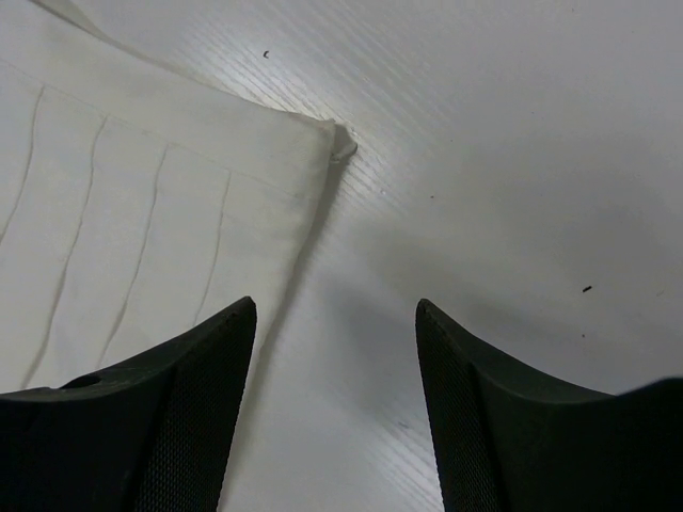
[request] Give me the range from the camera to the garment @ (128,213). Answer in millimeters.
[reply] 210 mm
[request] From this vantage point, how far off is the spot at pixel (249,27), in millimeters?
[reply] 184 mm
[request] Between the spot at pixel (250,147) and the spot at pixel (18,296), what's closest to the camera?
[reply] the spot at pixel (250,147)
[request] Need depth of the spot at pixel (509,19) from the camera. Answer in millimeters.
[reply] 162 mm
